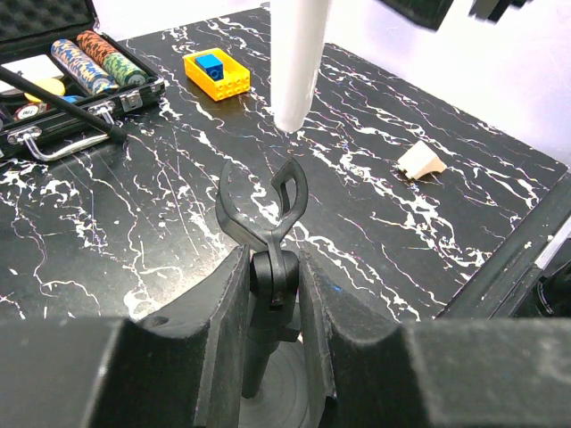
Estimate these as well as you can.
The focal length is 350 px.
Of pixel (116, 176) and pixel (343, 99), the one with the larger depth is pixel (343, 99).
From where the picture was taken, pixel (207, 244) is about 368 mm away.
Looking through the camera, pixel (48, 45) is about 553 mm away.
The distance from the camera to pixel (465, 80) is 570 mm.
